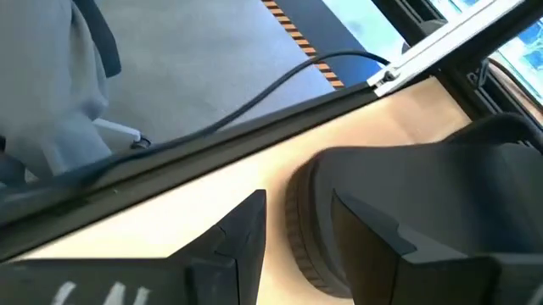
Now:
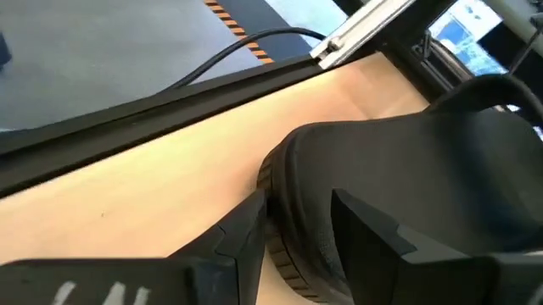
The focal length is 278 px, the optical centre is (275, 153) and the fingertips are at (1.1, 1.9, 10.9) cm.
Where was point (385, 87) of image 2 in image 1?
[436, 114]
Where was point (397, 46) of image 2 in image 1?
[452, 73]
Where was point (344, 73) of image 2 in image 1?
[398, 99]
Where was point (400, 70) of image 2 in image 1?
[453, 97]
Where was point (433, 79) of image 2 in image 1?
[485, 106]
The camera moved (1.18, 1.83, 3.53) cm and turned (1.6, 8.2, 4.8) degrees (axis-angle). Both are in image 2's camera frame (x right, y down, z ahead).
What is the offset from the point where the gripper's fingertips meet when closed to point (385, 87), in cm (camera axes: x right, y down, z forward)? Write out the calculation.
Match in image 1: (436, 114)
Lens distortion: small
Without the rotation = (436, 114) rotated by (-1.6, -8.2, -4.8) degrees = (383, 113)
Disparity in y = 113 − 87 = 26 px
Pixels from centre = 113 − 153 = -40 px
Depth = (focal length × move down − pixels from centre × move ahead) ÷ disparity = (278 × 1.83 − (-40) × 3.53) ÷ 26 = (508.74 − (-141.2)) ÷ 26 = 649.94 ÷ 26 = 25.0 cm
Right of the camera = (x − centre x) × depth ÷ focal length = (385 − 275) × 25.0 ÷ 278 = 9.9 cm
Down from the camera = (y − centre y) × depth ÷ focal length = (87 − 153) × 25.0 ÷ 278 = -5.9 cm
From the fingertips = (right, down, depth) − fingertips = (9.9, -5.9, 25.0) − (1.1, 1.9, 10.9) = (8.8, -7.8, 14.1) cm
Would closing now pinch that exact spot? no
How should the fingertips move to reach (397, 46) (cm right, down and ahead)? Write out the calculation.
Match in image 1: (452, 73)
Lens distortion: small
Without the rotation = (452, 73) rotated by (-1.6, -8.2, -4.8) degrees = (393, 75)
Disparity in y = 75 − 46 = 29 px
Pixels from centre = 75 − 153 = -78 px
Depth = (focal length × move down − pixels from centre × move ahead) ÷ disparity = (278 × 1.83 − (-78) × 3.53) ÷ 29 = (508.74 − (-275.34)) ÷ 29 = 784.08 ÷ 29 = 27.0 cm
Right of the camera ≈ 12.0 cm
Down from the camera ≈ -10.6 cm
From the fingertips = (right, down, depth) − fingertips = (12.0, -10.6, 27.0) − (1.1, 1.9, 10.9) = (10.9, -12.5, 16.1) cm
Would closing now pinch that exact spot? no
